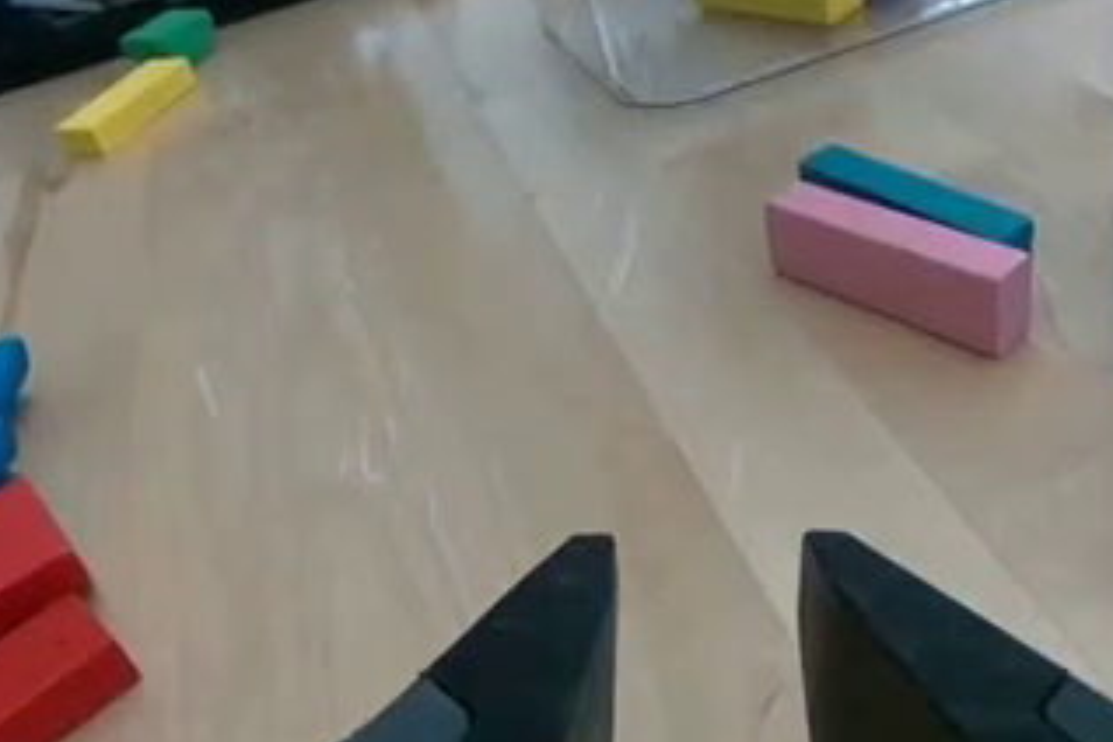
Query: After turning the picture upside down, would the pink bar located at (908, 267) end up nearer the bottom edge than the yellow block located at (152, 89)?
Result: No
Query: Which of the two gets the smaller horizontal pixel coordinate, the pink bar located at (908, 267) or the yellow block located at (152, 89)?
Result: The yellow block
